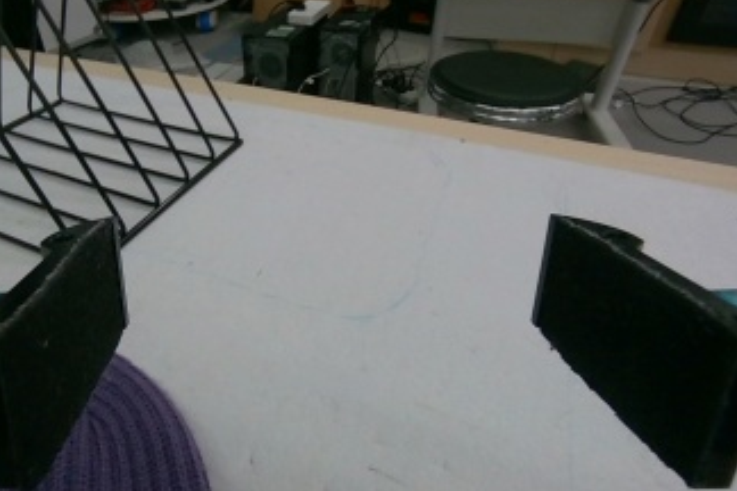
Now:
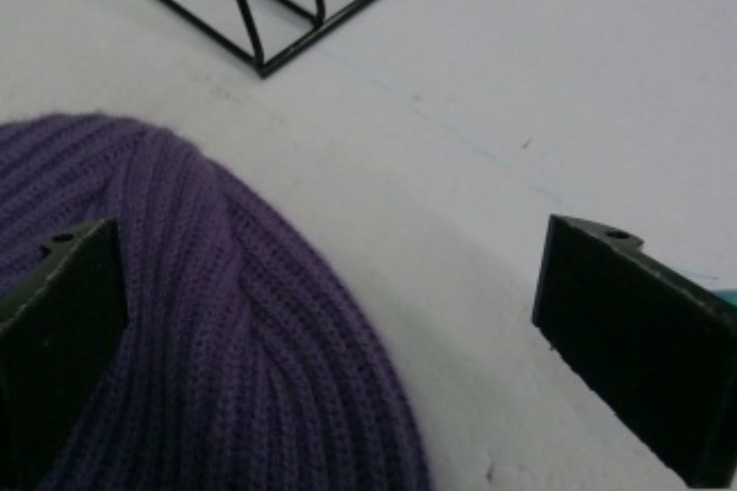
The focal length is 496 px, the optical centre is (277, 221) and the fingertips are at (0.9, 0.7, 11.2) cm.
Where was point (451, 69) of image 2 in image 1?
[211, 243]
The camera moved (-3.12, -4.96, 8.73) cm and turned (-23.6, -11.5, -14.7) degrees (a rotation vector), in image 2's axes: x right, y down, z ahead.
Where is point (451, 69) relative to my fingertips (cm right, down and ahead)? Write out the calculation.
Match in image 1: (211, 243)
Lens distortion: small
With the camera's turn undone = (211, 243) rotated by (23.6, 11.5, 14.7) degrees = (334, 26)
Disparity in x = 334 - 451 = -117 px
Pixels from centre = 334 - 277 = 57 px
Depth = (focal length * move right - pixels from centre * move ahead) / disparity = (496 * (-3.12) - 57 * 8.73) / (-117) = (-1547.52 - 497.61) / (-117) = -2045.13 / (-117) = 17.5 cm
Right of the camera = (x - centre x) * depth / focal length = (451 - 277) * 17.5 / 496 = 6.1 cm
Down from the camera = (y - centre y) * depth / focal length = (69 - 221) * 17.5 / 496 = -5.4 cm
Offset = (right, down, depth) - fingertips = (6.1, -5.4, 17.5) - (0.9, 0.7, 11.2) = (5.2, -6.1, 6.3) cm
Would the fingertips close on that exact spot? no
